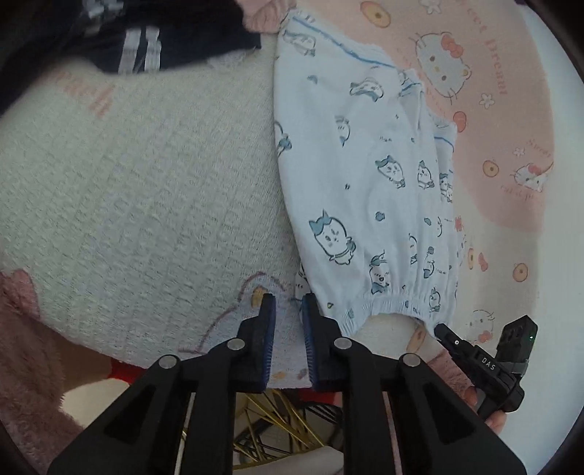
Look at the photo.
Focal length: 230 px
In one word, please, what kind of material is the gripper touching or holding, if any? Fabric
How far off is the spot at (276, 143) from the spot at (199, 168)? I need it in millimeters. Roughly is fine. Approximately 59 millimeters.
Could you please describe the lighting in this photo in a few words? Rather dim
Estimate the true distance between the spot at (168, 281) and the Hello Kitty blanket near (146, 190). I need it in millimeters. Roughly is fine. Approximately 51 millimeters.
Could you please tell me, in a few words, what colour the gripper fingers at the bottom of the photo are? Black
